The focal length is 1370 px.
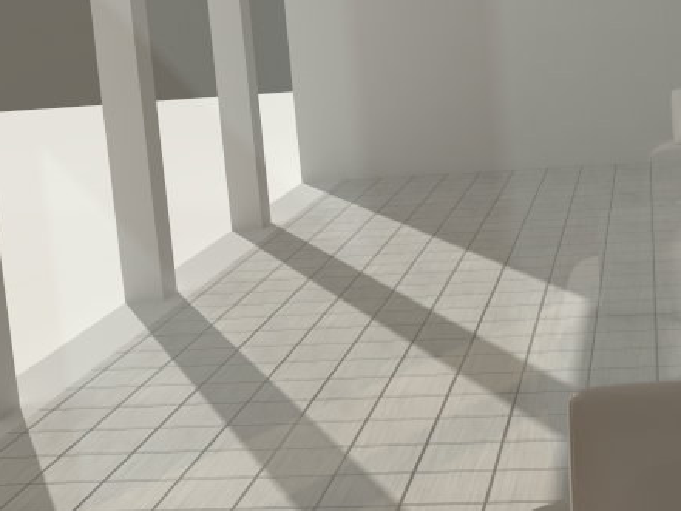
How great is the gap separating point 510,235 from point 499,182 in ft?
0.39

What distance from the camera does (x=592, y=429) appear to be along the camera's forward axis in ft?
7.00

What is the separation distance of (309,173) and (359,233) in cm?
17

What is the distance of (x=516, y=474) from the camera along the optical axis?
306 cm

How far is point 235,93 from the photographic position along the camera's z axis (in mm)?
3011

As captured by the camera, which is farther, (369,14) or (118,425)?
(118,425)

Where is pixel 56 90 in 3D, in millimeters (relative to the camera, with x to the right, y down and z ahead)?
(-630, -370, 3099)

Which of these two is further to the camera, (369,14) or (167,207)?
(167,207)

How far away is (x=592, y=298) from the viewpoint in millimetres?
2939

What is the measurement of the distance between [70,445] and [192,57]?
0.96 metres

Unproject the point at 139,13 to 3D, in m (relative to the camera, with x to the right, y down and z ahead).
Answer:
(-0.44, -0.53, 3.02)

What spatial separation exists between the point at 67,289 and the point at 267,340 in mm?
478

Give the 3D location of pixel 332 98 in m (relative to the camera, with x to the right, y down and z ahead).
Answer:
(-0.02, -0.34, 2.97)

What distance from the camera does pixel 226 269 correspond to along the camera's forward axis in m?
3.10

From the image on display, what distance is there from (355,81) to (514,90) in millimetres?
345

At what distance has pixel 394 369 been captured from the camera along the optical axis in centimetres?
307

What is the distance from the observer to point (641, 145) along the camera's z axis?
2843 mm

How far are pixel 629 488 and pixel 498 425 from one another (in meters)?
0.96

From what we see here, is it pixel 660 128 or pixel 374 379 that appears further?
pixel 374 379

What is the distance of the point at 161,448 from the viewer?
3.23 m

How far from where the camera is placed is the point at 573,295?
295 cm
